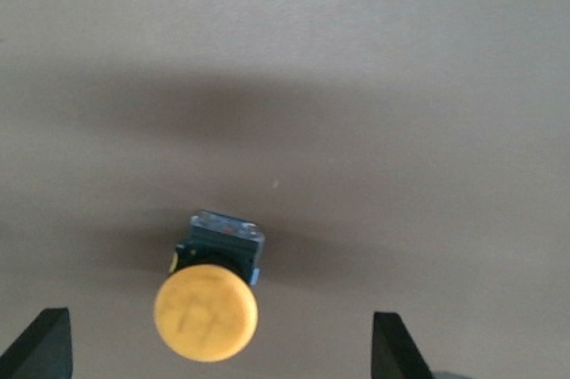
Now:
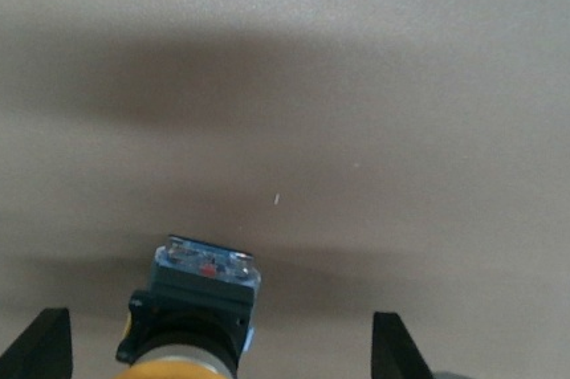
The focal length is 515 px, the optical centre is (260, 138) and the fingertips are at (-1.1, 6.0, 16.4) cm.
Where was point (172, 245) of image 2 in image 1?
[203, 216]
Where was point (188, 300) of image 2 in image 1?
[215, 246]
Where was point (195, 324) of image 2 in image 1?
[220, 257]
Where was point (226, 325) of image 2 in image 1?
[240, 260]
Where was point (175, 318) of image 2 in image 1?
[206, 254]
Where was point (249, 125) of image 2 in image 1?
[258, 135]
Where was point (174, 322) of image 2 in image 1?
[205, 256]
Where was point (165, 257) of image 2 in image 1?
[198, 222]
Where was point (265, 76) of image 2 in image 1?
[270, 102]
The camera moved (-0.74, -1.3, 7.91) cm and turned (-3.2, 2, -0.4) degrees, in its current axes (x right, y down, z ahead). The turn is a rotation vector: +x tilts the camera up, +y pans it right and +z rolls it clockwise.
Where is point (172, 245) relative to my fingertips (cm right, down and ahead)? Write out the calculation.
Match in image 1: (203, 216)
Lens distortion: small
With the camera's turn undone = (203, 216) rotated by (3.2, -2, 0.4) degrees = (185, 187)
Parallax in y = 187 − 245 = -58 px
Pixels from centre = 187 − 138 = 49 px
Depth = (focal length × move down − pixels from centre × move ahead) ÷ parallax = (515 × (-1.3) − 49 × 7.91) ÷ (-58) = (-669.5 − 387.59) ÷ (-58) = -1057.09 ÷ (-58) = 18.2 cm
Right of the camera = (x − centre x) × depth ÷ focal length = (172 − 260) × 18.2 ÷ 515 = -3.1 cm
Down from the camera = (y − centre y) × depth ÷ focal length = (245 − 138) × 18.2 ÷ 515 = 3.8 cm
Offset = (right, down, depth) − fingertips = (-3.1, 3.8, 18.2) − (-1.1, 6.0, 16.4) = (-2.0, -2.2, 1.8) cm
If I closed now, would that point be between the fingertips? no
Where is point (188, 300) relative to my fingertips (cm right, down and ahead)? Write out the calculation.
Match in image 1: (215, 246)
Lens distortion: small
With the camera's turn undone = (215, 246) rotated by (3.2, -2, 0.4) degrees = (197, 216)
Parallax in y = 216 − 300 = -84 px
Pixels from centre = 216 − 138 = 78 px
Depth = (focal length × move down − pixels from centre × move ahead) ÷ parallax = (515 × (-1.3) − 78 × 7.91) ÷ (-84) = (-669.5 − 616.98) ÷ (-84) = -1286.48 ÷ (-84) = 15.3 cm
Right of the camera = (x − centre x) × depth ÷ focal length = (188 − 260) × 15.3 ÷ 515 = -2.1 cm
Down from the camera = (y − centre y) × depth ÷ focal length = (300 − 138) × 15.3 ÷ 515 = 4.8 cm
Offset = (right, down, depth) − fingertips = (-2.1, 4.8, 15.3) − (-1.1, 6.0, 16.4) = (-1.0, -1.2, -1.1) cm
If I closed now, would that point be between the fingertips? maybe
